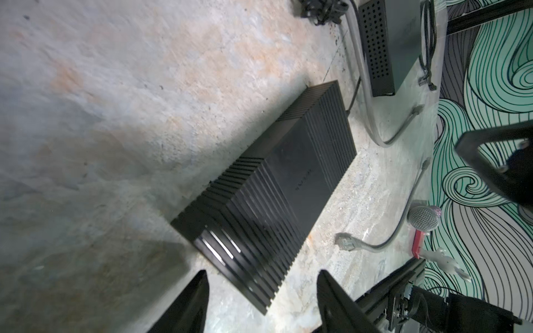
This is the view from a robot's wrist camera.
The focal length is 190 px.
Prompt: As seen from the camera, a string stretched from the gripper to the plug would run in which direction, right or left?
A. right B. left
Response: A. right

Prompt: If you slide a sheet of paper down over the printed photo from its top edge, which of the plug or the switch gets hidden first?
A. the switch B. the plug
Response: A. the switch

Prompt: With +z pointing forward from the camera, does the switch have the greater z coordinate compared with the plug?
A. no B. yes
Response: A. no

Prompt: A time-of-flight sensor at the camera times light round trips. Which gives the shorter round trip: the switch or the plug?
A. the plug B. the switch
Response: B. the switch

